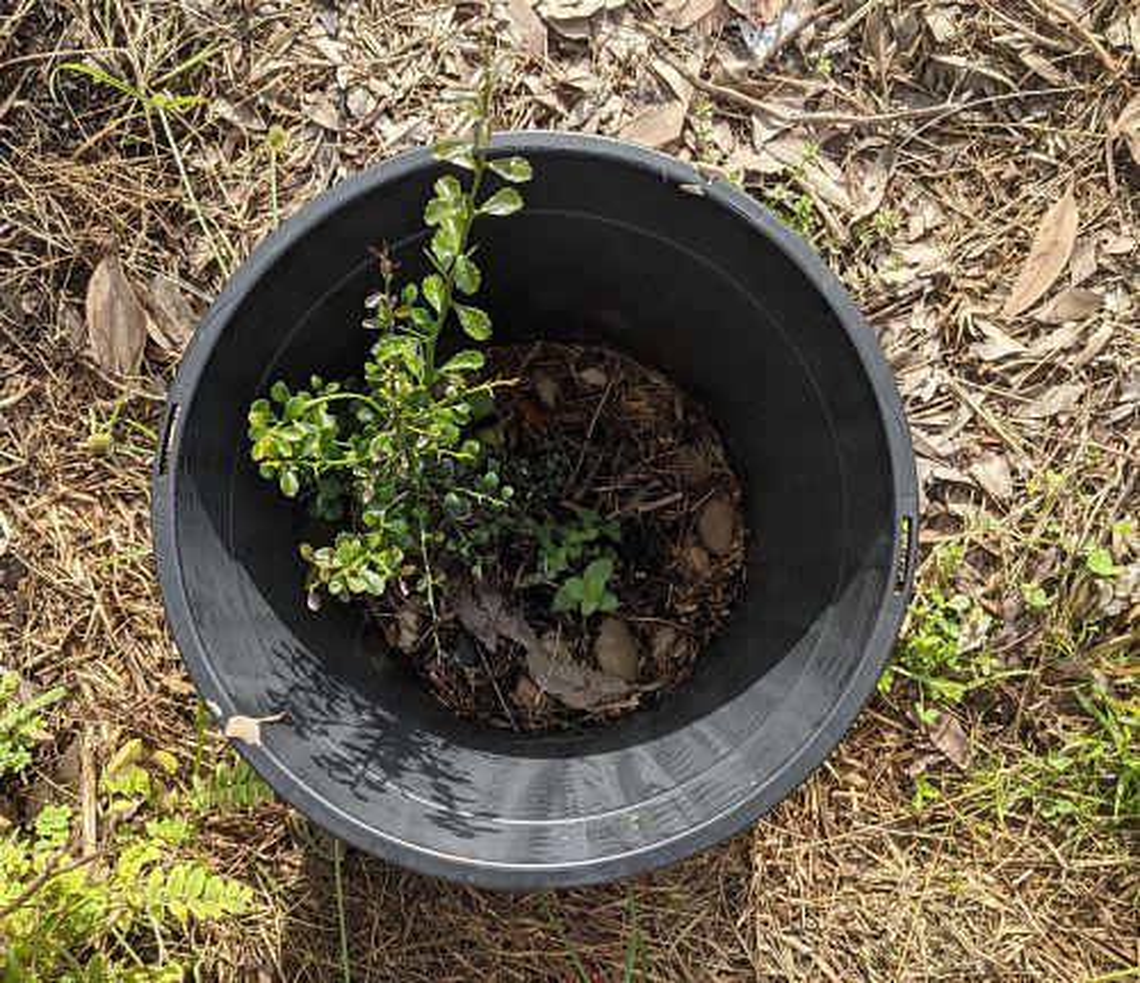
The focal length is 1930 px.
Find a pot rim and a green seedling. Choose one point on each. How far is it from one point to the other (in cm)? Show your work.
Pot rim: pixel (746, 801), depth ≈ 86.0 cm
Green seedling: pixel (404, 404), depth ≈ 87.5 cm
Gap in the image plane ≈ 23.4 cm
Depth gap = 87.5 - 86.0 = 1.5 cm
Straight-line distance = sqrt(gap in the image plane^2 + depth gap^2) = sqrt(23.4^2 + 1.5^2) = 23.4 cm
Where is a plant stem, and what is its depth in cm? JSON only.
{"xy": [468, 213], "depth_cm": 81.9}
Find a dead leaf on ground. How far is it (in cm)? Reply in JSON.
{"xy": [516, 628], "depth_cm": 105.2}
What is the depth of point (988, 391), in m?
1.094
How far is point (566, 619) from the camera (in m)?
1.063
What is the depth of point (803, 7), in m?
1.088
